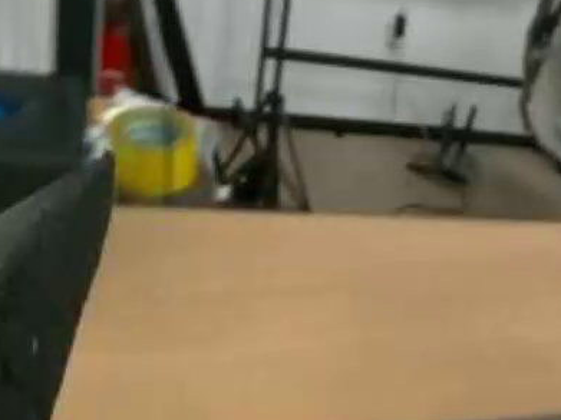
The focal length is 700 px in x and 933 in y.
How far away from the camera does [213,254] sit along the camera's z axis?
0.642 meters

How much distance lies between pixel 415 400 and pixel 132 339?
21.9 centimetres

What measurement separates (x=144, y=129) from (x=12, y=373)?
90.7cm

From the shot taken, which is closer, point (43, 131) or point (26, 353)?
point (26, 353)

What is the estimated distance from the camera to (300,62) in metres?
3.024

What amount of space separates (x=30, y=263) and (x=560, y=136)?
2.170 m

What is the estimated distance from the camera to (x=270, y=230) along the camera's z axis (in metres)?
0.699

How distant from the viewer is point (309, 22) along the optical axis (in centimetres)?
299.3

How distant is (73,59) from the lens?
0.753 metres

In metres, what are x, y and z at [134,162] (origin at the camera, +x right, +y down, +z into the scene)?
(-0.190, -0.047, 0.930)

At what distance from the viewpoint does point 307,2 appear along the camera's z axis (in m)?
2.958

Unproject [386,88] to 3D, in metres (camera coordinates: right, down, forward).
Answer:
(0.491, -0.419, 3.157)

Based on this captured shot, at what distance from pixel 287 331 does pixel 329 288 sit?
0.244ft

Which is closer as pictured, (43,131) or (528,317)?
(43,131)

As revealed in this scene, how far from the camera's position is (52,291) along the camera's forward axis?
10.7 centimetres

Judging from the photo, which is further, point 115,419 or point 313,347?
point 313,347

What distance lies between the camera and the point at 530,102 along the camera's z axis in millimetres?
2227

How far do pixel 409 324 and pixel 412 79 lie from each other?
8.748ft

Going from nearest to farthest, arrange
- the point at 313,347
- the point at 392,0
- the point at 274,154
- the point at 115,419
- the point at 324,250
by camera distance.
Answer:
the point at 115,419 → the point at 313,347 → the point at 324,250 → the point at 274,154 → the point at 392,0

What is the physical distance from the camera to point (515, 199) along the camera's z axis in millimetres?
2952

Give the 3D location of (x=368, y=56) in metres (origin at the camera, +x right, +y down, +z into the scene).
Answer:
(0.401, -0.521, 3.125)

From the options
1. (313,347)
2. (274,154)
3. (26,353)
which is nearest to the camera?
(26,353)

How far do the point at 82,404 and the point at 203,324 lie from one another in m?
0.116
